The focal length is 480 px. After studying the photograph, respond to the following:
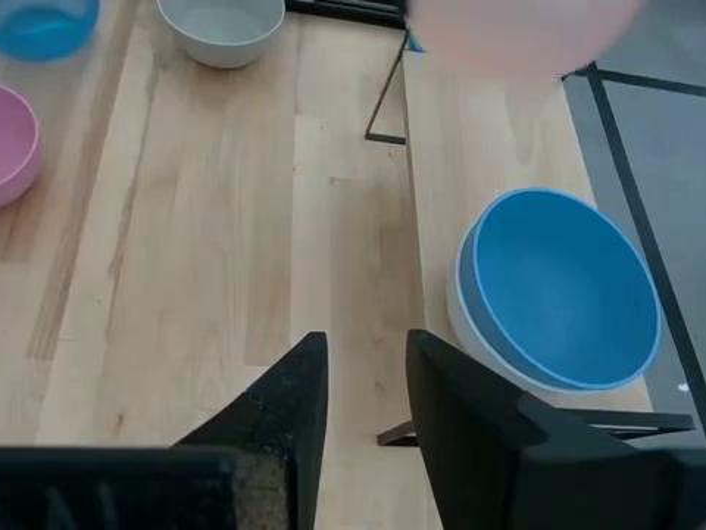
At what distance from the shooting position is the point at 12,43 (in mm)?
555

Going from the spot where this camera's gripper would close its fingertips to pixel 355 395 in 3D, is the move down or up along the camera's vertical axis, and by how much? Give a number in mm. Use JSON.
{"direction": "down", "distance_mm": 119}

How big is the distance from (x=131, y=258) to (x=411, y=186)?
0.311 meters

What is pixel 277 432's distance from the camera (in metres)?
0.060

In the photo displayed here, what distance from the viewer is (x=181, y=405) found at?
0.458 meters

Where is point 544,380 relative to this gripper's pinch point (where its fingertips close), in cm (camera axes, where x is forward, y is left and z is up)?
(20.4, -12.0, -5.5)

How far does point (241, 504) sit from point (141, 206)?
56.1 centimetres

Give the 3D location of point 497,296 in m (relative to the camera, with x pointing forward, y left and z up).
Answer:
(0.394, -0.116, -0.026)

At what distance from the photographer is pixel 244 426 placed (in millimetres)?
61

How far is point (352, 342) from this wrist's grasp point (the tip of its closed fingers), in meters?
0.426

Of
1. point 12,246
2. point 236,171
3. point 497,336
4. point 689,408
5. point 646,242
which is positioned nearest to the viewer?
point 497,336

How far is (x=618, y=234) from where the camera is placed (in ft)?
1.223

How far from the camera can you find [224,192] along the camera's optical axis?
574 millimetres

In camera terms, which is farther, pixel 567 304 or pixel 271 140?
pixel 271 140

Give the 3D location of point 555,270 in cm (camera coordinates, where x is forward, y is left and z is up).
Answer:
(40.4, -16.6, -0.4)

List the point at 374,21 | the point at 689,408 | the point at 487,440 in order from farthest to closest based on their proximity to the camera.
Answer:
1. the point at 689,408
2. the point at 374,21
3. the point at 487,440

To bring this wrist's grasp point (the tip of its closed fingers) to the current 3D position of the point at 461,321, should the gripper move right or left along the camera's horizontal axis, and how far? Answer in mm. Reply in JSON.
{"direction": "right", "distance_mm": 74}

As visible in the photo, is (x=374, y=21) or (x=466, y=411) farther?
(x=374, y=21)

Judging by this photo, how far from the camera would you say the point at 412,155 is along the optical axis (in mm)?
476

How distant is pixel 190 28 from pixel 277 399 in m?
0.737

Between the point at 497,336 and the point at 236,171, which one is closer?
the point at 497,336

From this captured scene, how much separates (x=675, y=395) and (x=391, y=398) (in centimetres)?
152.4

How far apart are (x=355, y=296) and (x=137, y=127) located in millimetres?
348

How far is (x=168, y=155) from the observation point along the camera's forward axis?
57.7 cm

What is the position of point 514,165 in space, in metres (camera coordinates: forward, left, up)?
(0.502, -0.164, 0.102)

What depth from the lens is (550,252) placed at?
403mm
